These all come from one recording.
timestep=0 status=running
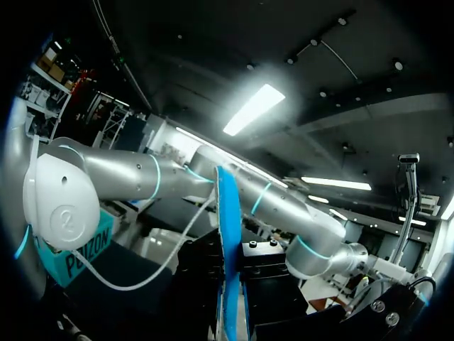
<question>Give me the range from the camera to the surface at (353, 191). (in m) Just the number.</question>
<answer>3.64</answer>
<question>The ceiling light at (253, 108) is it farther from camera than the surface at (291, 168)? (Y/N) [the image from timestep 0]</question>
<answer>N</answer>
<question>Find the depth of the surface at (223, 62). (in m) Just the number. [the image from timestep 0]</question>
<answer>2.04</answer>
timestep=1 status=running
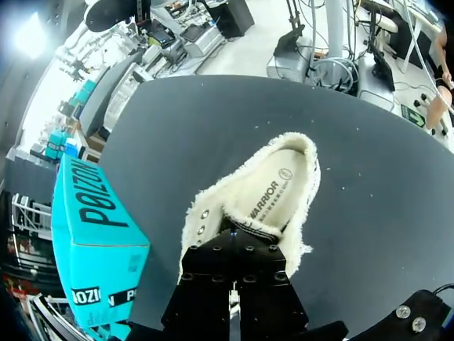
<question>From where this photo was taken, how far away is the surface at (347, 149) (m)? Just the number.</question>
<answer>0.17</answer>
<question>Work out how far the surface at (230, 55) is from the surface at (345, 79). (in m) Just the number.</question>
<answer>1.29</answer>
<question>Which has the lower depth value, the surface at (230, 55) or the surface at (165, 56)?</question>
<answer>surface at (230, 55)</answer>
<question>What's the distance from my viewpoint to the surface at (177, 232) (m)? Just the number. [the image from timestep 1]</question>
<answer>0.25</answer>
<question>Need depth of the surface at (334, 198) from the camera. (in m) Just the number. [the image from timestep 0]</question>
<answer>4.70</answer>
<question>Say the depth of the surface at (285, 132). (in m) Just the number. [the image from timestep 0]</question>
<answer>2.82</answer>
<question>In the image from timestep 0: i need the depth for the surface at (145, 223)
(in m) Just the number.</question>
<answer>1.16</answer>
